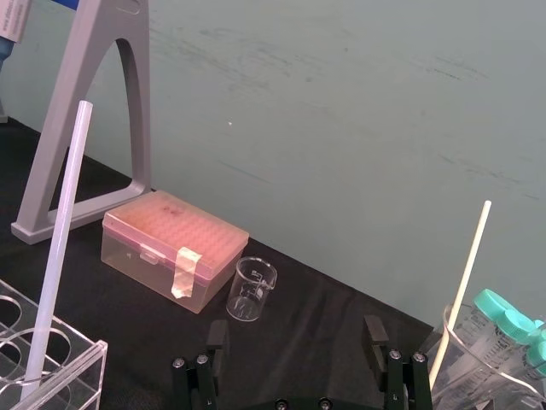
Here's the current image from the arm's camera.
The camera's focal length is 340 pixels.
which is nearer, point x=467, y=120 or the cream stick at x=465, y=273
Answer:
Should be the cream stick at x=465, y=273.
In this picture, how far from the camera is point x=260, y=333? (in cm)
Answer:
Depth: 31.1cm.
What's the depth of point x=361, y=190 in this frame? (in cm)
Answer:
Roughly 65.8cm from the viewpoint.
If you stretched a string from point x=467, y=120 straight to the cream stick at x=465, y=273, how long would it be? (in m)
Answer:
The distance is about 0.387m.
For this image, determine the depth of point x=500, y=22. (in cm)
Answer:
About 50.9cm.
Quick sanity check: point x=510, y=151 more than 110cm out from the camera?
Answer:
nope
